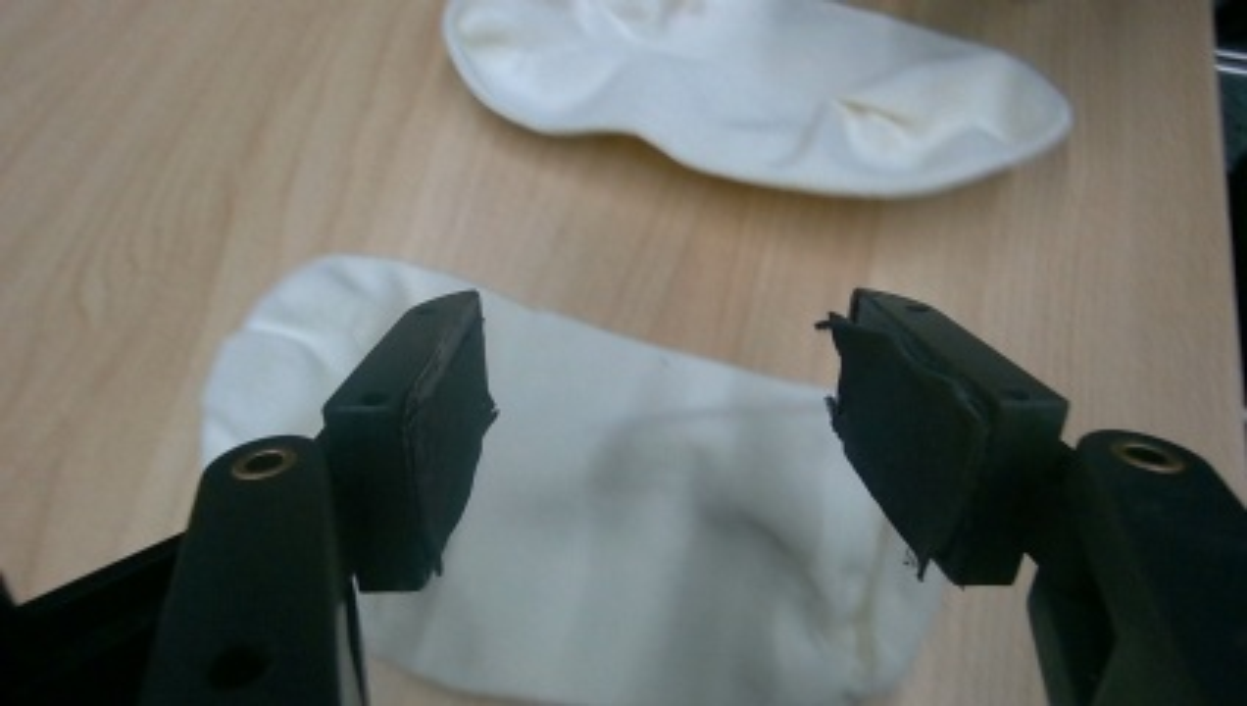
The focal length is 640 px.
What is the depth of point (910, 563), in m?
0.128
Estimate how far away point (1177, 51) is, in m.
0.180
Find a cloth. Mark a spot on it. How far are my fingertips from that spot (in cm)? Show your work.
Where the fingertips would meet: at (651, 325), depth ~ 10.8 cm
Cloth: at (795, 95), depth ~ 18.2 cm
Forward = object depth - fingertip depth = 18.2 - 10.8 = 7.4 cm
Right of the fingertips ~ 4.4 cm
Down from the fingertips ~ -6.9 cm
Straight-line distance = sqrt(forward**2 + right**2 + down**2) = sqrt(7.4**2 + 4.4**2 + (-6.9)**2) = 11.0 cm
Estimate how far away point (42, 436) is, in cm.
15.6
